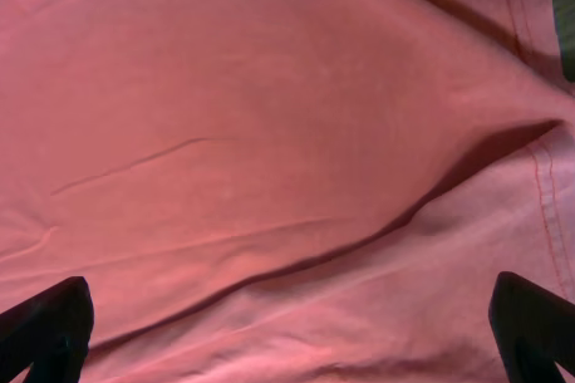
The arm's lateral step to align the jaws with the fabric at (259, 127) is 1.7 centimeters left.
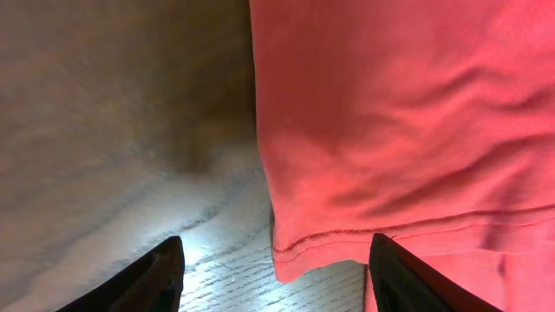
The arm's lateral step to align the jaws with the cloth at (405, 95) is 6.0 centimeters right.
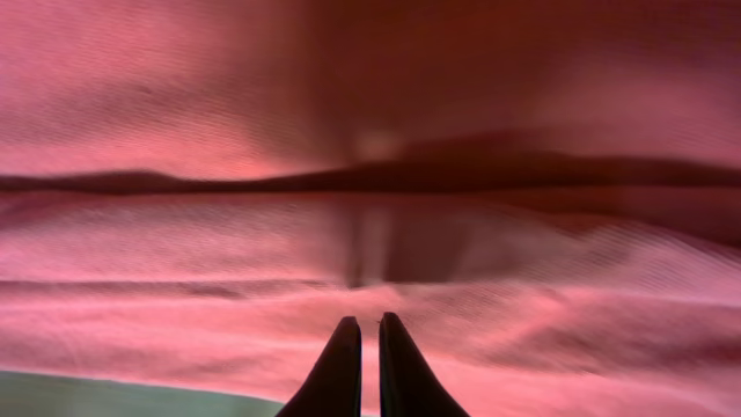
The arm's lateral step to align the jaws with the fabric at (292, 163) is 1.7 centimeters left.
